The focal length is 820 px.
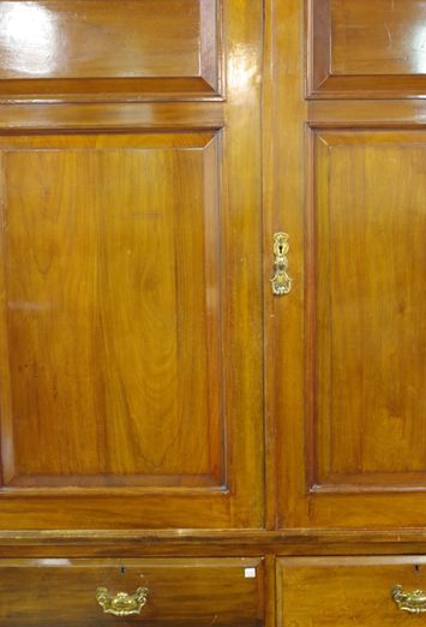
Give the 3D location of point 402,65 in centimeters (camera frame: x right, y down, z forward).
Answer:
(35, -46, 152)

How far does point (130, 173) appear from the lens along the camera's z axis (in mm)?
1578

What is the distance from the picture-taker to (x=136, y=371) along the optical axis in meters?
1.60

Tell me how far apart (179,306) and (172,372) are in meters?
0.13

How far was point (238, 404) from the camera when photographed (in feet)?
5.21

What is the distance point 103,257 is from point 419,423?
69 cm

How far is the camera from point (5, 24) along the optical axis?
1.58 m

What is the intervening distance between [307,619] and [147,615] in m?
0.33

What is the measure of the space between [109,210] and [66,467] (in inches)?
20.2

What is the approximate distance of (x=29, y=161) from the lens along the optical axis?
1.59 metres

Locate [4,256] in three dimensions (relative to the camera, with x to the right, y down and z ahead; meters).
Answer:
(-0.40, -0.11, 1.61)

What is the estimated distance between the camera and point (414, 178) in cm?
154

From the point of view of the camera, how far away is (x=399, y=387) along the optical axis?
157 centimetres

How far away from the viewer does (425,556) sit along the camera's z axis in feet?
5.19

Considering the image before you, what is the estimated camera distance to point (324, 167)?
1551 mm

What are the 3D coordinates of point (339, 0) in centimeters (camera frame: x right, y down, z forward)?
(23, -57, 153)

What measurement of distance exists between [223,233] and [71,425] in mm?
482

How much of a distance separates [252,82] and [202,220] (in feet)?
0.88
